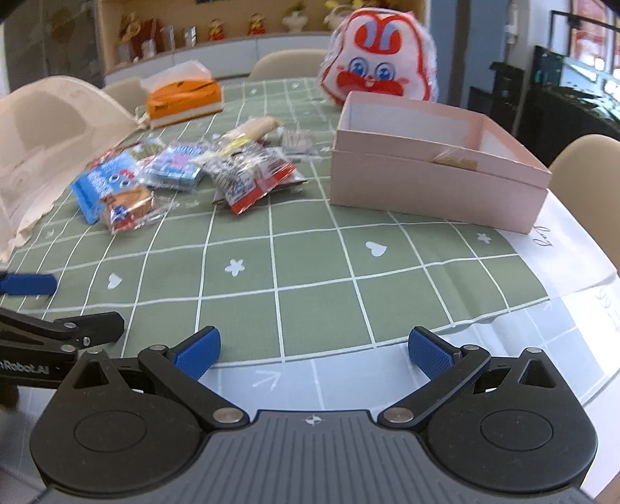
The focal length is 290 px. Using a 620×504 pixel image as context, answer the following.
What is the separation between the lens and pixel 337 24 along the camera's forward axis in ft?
3.532

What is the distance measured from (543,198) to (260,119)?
0.332m

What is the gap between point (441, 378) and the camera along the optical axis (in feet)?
0.228

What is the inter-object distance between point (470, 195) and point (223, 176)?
0.208m

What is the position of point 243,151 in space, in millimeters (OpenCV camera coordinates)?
(-65, -103, 249)

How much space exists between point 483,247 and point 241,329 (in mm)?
190

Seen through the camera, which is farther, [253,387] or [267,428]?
[253,387]

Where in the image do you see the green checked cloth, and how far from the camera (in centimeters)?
(310, 264), 19.4 centimeters

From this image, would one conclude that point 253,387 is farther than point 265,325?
No

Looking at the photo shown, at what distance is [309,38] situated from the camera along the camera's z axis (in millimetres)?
1049

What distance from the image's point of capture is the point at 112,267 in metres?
0.191

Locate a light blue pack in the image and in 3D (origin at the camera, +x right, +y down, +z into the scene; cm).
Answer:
(174, 165), at (-14.8, -10.4, 27.2)

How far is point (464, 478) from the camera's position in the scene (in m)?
0.035

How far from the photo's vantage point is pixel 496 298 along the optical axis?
0.549 feet

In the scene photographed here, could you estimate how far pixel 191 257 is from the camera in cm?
19.8

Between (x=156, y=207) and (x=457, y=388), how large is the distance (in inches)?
11.03

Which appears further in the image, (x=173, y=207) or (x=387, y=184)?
(x=173, y=207)

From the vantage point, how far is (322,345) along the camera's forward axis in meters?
0.152

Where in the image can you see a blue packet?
[99, 182]

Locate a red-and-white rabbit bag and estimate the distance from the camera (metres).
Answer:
(378, 58), 0.390 metres

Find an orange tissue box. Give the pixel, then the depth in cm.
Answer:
(186,97), 45.5 cm

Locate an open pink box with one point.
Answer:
[438,171]

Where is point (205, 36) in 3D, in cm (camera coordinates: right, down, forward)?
(-58.1, -121.1, 111.3)
